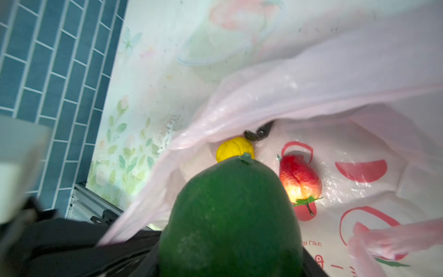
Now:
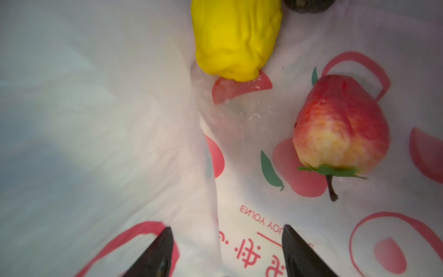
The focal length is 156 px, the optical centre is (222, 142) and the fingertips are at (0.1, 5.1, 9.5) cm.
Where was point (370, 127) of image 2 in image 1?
[304, 176]
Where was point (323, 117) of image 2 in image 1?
[286, 179]
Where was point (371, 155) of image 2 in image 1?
[312, 187]
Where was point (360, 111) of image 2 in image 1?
[298, 171]
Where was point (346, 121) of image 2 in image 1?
[294, 178]
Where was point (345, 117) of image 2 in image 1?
[293, 176]
